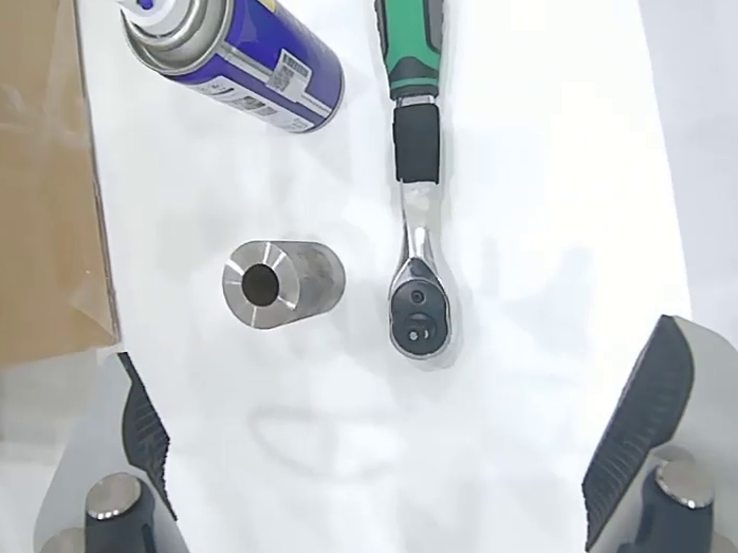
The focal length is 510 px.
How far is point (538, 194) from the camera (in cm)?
23.0
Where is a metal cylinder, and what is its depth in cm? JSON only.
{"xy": [278, 283], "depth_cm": 21.6}
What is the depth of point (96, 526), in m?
0.078
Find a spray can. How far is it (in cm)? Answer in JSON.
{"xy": [198, 20], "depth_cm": 15.6}
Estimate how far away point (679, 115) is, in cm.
75.3
